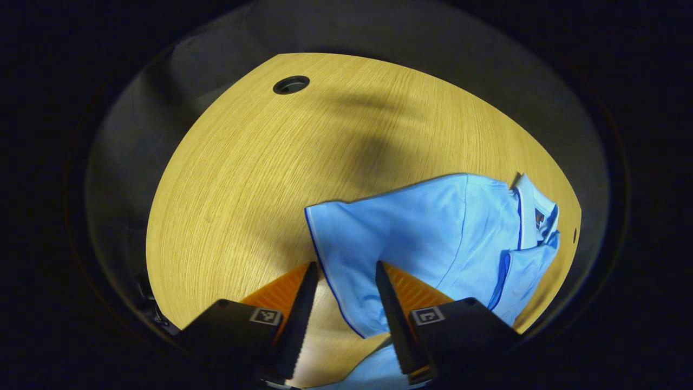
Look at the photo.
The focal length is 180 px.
lens-to-point at x=405, y=177 distance: 0.17 metres
depth order the point at x=403, y=297 vs the point at x=397, y=252 - farther: the point at x=397, y=252
Distance (the point at x=388, y=103, the point at x=360, y=316): 0.28 metres
point-to-point distance the point at x=405, y=177–the point at x=468, y=286: 0.16 metres
viewer distance to the point at x=468, y=286: 0.14 metres
the point at x=388, y=103 camera range: 0.19 metres
distance between the point at x=468, y=162 and the point at x=403, y=297: 0.18 metres
